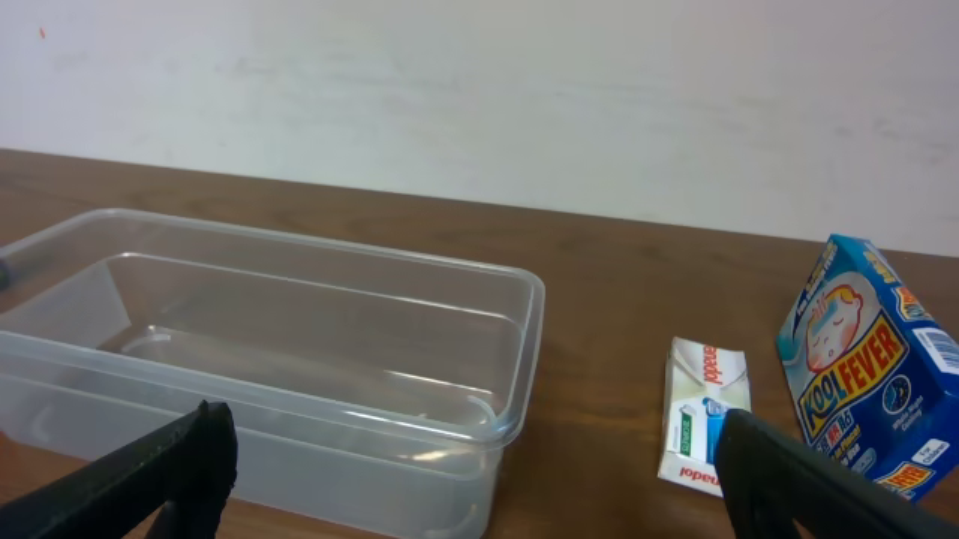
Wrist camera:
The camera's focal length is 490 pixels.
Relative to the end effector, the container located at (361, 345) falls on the left.
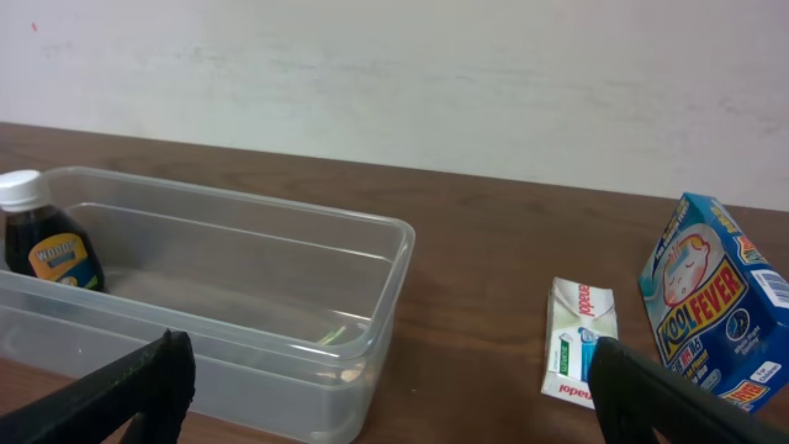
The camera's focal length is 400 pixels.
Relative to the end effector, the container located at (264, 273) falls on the left.
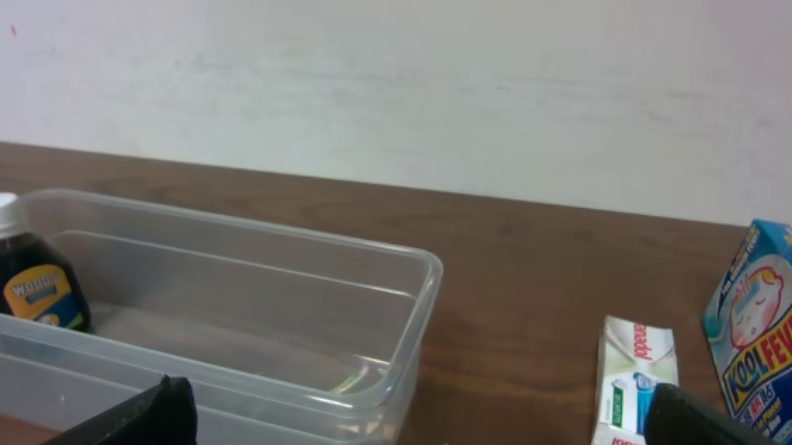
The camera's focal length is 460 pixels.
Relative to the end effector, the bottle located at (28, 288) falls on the left.
